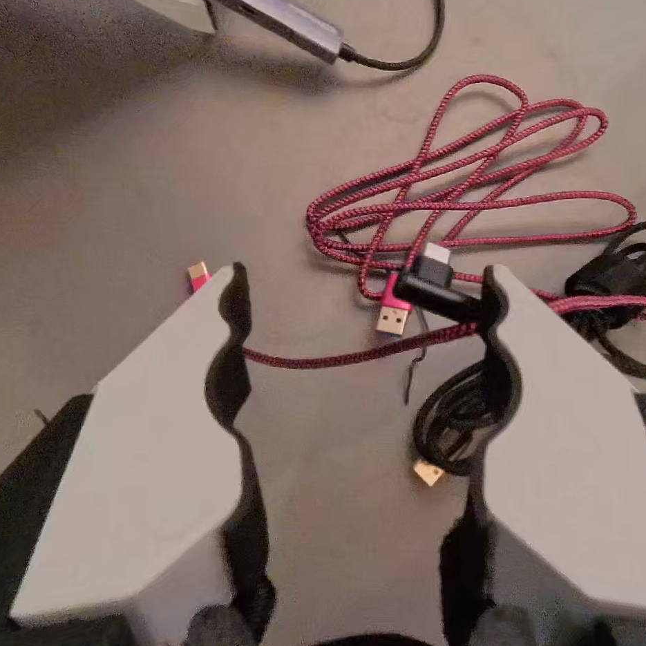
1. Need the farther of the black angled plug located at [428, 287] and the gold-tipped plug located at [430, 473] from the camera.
the gold-tipped plug
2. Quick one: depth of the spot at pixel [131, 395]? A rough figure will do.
roughly 9 centimeters
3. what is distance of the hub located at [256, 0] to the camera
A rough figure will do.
roughly 26 centimeters
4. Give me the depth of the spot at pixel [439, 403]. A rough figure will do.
roughly 24 centimeters
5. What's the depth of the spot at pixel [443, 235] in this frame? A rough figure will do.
roughly 27 centimeters
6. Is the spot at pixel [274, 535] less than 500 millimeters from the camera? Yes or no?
yes
